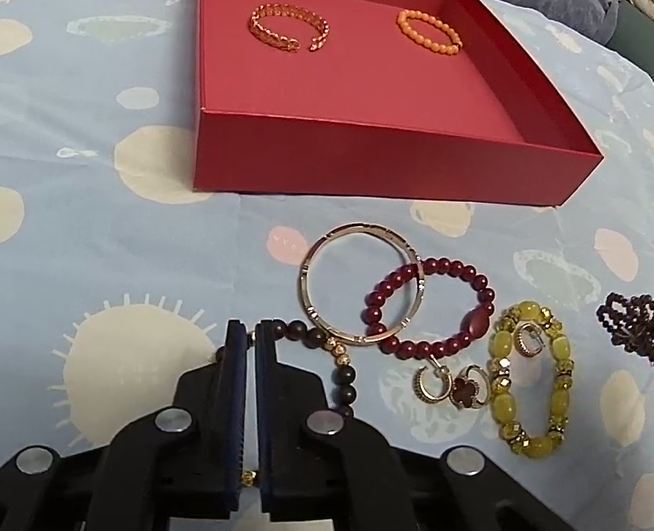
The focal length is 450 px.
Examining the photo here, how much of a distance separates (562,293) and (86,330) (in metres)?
0.247

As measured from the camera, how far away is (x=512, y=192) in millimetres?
252

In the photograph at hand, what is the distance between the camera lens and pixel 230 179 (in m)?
0.197

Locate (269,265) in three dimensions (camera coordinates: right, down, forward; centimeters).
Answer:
(-2.5, 0.0, 19.3)

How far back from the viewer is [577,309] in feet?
0.786

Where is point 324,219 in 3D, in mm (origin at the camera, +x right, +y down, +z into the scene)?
(-1, -22, 214)

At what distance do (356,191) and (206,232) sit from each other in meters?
0.078

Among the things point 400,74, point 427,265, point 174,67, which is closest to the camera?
point 427,265

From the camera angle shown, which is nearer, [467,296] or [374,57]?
[467,296]

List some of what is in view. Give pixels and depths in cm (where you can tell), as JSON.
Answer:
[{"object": "dark red bead bracelet", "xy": [430, 308]}, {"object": "gold chain bracelet", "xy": [291, 28]}, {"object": "shallow red box", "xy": [382, 162], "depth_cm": 20.6}, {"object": "dark purple bead strand", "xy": [635, 330]}, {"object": "gold bangle", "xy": [360, 286]}, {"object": "orange bead bracelet", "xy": [430, 31]}]

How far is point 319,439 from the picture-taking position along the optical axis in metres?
0.077

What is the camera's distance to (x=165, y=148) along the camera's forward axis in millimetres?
208

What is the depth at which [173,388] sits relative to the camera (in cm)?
15.4

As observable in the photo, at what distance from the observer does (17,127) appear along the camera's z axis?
185mm

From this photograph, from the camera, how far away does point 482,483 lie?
6.4 cm

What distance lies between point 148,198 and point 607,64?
0.649 metres

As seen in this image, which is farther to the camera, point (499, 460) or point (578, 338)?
point (578, 338)

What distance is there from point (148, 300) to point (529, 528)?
0.153m
